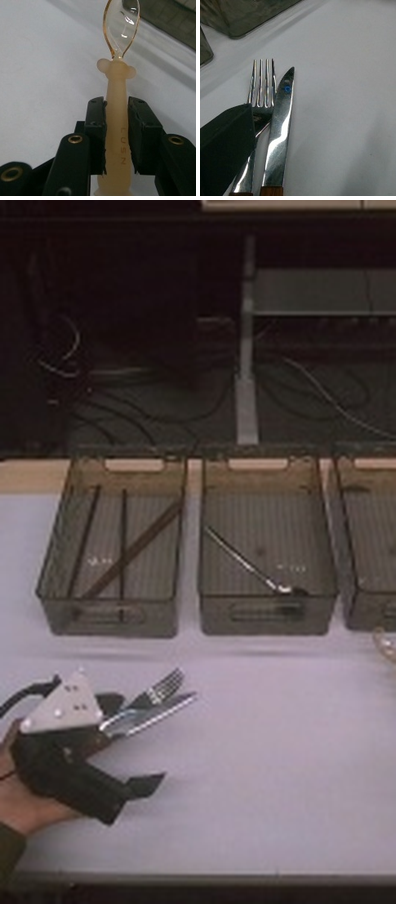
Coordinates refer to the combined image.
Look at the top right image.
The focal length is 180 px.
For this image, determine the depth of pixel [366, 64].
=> 18.6 centimeters
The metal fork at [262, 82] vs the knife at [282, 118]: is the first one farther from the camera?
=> Yes
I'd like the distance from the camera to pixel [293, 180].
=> 11.9 centimeters
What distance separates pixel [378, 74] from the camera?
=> 17.6 centimeters
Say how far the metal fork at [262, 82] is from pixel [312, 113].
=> 5.7 centimeters
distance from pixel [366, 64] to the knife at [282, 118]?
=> 11.1 centimeters
